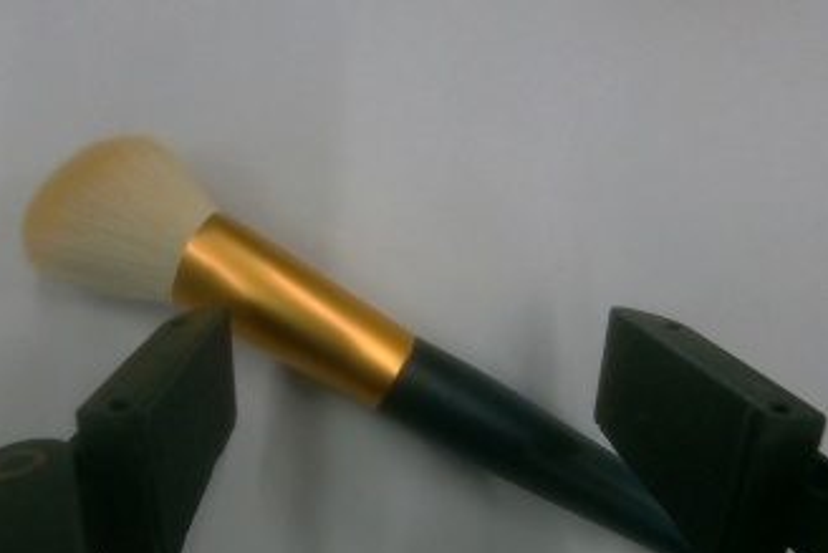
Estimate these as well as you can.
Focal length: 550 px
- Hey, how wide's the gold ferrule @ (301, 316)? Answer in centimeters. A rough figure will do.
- 2 cm
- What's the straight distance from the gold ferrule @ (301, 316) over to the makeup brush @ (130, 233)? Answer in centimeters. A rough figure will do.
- 4 cm
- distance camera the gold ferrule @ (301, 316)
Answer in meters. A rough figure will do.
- 0.11 m
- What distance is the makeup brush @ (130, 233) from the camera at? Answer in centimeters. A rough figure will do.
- 10 cm
